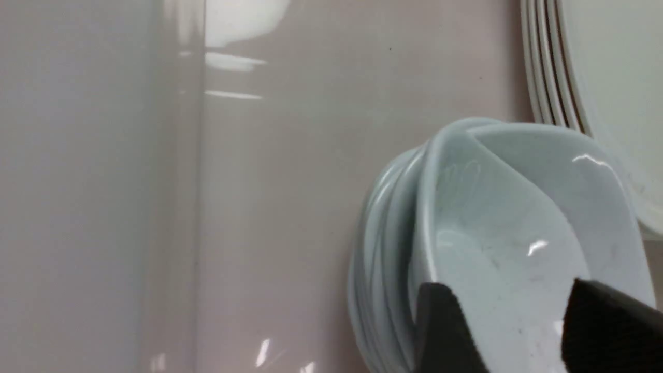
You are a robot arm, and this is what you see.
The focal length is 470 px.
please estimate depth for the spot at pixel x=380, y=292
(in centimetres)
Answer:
15.4
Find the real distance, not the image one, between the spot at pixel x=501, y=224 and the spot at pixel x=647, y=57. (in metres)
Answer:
0.163
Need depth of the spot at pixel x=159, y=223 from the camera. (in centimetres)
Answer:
20.4
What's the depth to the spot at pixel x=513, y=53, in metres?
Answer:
0.264
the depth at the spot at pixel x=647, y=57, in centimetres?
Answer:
26.9
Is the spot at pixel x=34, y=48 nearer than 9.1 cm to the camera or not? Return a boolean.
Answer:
False
